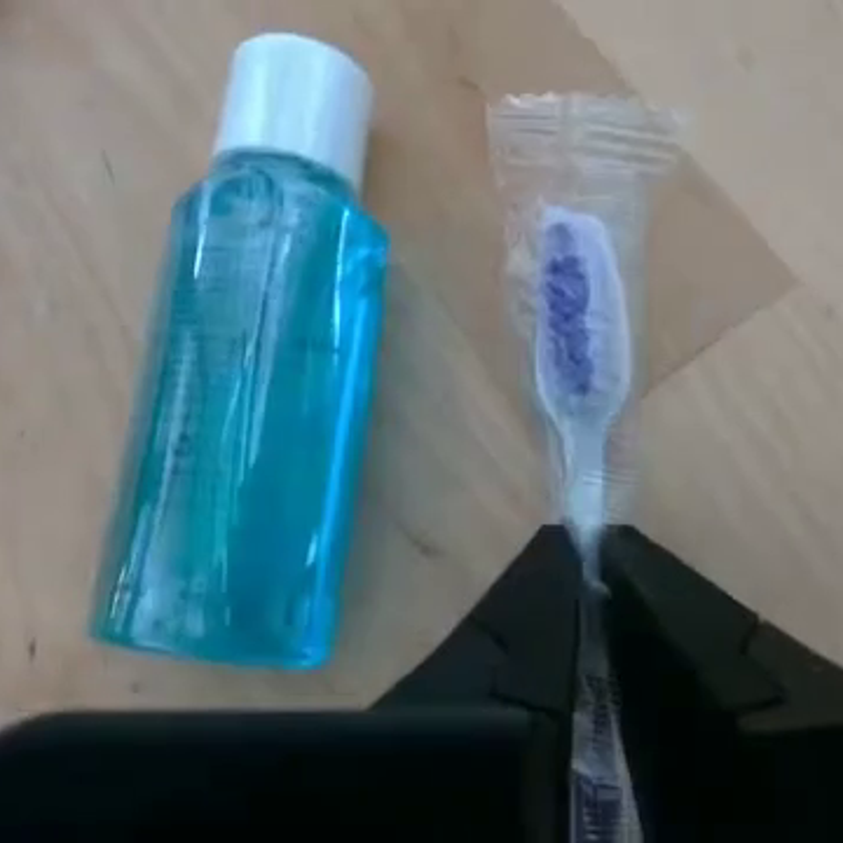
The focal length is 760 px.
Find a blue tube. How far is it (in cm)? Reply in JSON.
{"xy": [247, 352], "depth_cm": 10.3}
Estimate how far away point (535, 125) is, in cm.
12.6
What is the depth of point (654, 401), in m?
0.114
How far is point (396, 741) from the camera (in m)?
0.034
